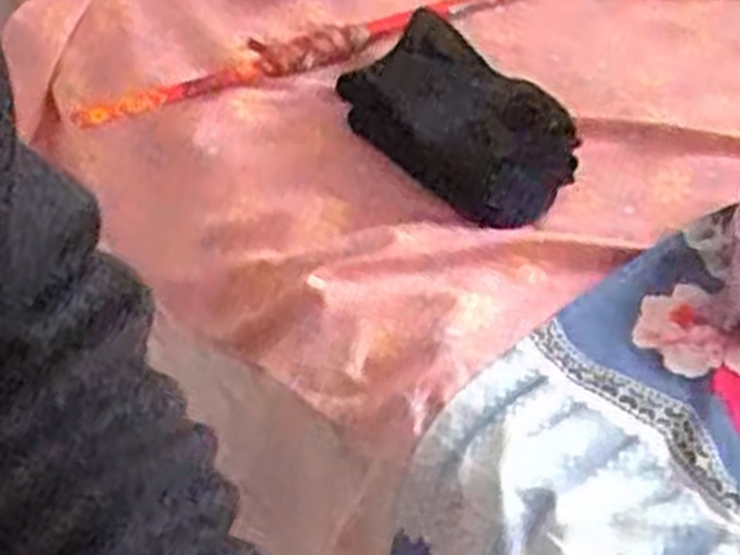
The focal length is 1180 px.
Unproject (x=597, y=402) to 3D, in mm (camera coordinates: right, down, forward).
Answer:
(130, 72, 665)

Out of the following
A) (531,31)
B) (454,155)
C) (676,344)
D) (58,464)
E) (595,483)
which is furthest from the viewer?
(531,31)

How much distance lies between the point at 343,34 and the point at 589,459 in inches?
14.30

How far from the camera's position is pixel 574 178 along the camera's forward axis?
787 mm

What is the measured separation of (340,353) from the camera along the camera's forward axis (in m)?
0.70

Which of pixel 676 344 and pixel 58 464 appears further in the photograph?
pixel 676 344

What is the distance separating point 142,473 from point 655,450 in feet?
1.25

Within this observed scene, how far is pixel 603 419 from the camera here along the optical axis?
2.164ft

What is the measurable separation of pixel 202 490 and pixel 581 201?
48.9 cm

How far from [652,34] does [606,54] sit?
46 millimetres

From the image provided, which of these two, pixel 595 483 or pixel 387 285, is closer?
pixel 595 483

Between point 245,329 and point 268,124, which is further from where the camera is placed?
point 268,124

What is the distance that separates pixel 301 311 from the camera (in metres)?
0.71

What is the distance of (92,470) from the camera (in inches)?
13.26

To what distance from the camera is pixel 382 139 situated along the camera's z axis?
812 millimetres

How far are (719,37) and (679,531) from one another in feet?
1.40

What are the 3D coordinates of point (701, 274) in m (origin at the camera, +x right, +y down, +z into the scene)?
(0.209, -0.002, 0.730)

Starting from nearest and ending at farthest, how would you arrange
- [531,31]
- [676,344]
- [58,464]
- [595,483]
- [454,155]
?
[58,464]
[595,483]
[676,344]
[454,155]
[531,31]

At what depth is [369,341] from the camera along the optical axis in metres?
0.70

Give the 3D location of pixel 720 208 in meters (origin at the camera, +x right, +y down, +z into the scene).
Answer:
(0.233, -0.046, 0.766)

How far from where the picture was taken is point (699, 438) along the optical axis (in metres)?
0.65

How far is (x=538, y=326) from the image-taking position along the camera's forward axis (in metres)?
0.70

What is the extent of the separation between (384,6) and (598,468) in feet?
1.31
